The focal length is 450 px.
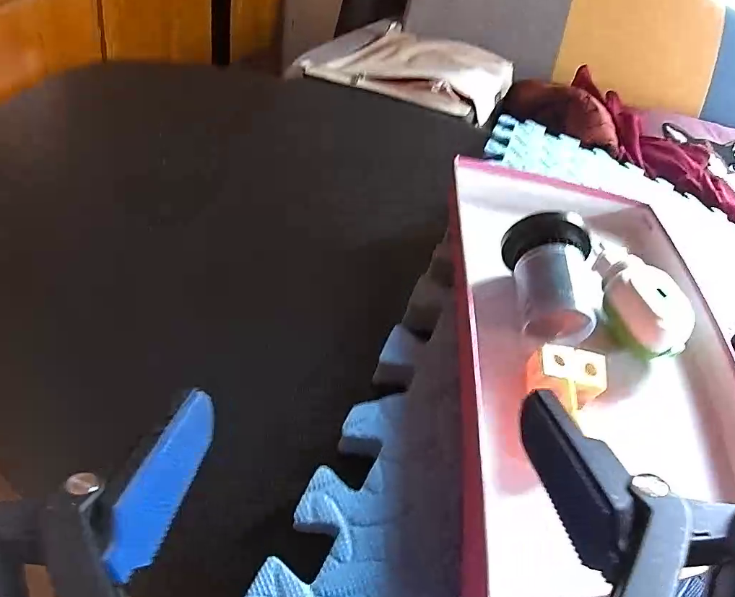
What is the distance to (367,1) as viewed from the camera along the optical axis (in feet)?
3.161

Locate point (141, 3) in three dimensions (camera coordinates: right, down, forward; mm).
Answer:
(-499, -639, 722)

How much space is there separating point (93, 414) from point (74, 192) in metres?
0.237

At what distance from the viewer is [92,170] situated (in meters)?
0.354

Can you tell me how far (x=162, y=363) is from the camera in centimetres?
22.2

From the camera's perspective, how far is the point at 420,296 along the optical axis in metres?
0.266

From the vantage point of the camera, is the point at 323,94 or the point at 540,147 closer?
the point at 540,147

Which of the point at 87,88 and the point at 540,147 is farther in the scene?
the point at 87,88

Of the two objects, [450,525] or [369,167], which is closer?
[450,525]

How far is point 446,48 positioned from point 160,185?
0.621 metres

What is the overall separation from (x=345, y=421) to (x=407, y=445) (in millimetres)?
31

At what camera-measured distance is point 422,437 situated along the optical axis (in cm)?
20.1

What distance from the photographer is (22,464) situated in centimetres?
16.6

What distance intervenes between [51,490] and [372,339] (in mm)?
192

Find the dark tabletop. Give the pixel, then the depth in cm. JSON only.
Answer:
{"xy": [150, 227], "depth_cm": 30.2}

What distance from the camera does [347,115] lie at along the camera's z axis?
0.464 m

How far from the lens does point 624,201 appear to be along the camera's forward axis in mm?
332

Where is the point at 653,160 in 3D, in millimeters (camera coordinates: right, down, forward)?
(486, -225, 612)
